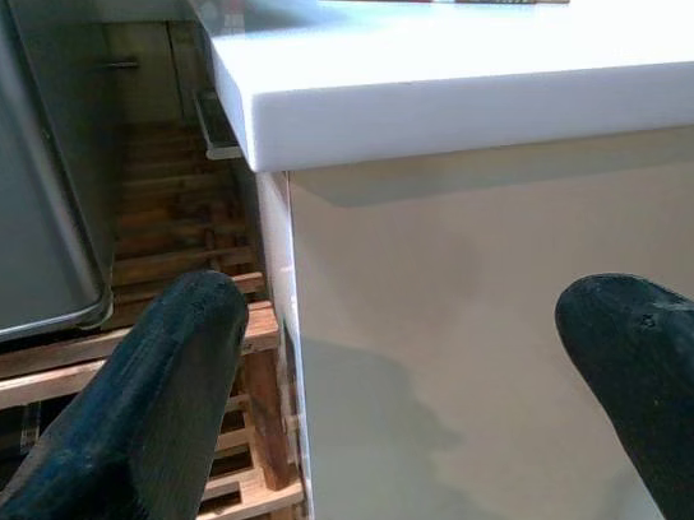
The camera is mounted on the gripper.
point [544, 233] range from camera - 31 centimeters.
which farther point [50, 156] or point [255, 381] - Point [255, 381].
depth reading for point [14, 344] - 32 centimeters.
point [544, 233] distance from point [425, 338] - 10 centimeters.
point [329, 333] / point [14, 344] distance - 19 centimeters.
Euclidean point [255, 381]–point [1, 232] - 18 centimeters.
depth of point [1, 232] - 28 centimeters.
